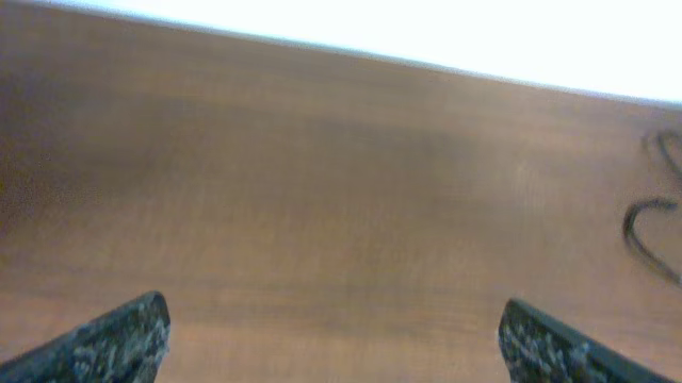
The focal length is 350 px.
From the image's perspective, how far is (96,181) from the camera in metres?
0.38

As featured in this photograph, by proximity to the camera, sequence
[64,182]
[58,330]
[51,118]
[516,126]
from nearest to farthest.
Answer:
[58,330]
[64,182]
[51,118]
[516,126]

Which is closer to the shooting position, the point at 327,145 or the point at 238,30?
the point at 327,145

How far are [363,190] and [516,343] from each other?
13.44 inches

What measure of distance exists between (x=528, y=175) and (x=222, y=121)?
0.42m

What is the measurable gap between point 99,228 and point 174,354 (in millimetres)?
157

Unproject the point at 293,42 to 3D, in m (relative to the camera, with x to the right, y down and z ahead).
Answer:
(-0.076, -0.237, 0.545)

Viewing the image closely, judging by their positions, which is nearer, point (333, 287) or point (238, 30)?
point (333, 287)

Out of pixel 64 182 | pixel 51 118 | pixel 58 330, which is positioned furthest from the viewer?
pixel 51 118

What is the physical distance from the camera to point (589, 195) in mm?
479

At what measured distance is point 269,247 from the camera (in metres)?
0.38

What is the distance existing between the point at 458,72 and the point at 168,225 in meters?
0.48

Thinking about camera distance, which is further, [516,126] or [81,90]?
[516,126]

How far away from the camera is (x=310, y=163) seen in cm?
43.7

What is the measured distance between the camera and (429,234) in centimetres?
41.2

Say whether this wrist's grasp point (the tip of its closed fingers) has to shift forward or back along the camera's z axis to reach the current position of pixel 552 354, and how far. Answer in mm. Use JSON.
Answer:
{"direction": "back", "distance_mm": 20}

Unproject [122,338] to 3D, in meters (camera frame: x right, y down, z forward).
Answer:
(-0.047, 0.032, 0.074)

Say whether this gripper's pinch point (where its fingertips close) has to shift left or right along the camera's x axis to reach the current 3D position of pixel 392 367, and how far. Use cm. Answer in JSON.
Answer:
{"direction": "right", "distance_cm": 5.0}

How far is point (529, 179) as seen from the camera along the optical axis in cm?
47.7

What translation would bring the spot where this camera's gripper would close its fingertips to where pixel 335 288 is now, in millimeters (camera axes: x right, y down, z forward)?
(-6, 68, 268)

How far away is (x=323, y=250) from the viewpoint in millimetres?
382

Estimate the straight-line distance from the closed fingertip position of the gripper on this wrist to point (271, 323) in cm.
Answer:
26.9

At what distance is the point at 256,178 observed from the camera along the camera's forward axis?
1.363 feet

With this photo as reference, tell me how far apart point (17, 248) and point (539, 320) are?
447mm

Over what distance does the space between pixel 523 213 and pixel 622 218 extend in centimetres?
14.9

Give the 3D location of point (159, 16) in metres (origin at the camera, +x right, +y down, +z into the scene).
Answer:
(-0.277, -0.267, 0.521)

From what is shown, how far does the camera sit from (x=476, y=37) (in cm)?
52.5
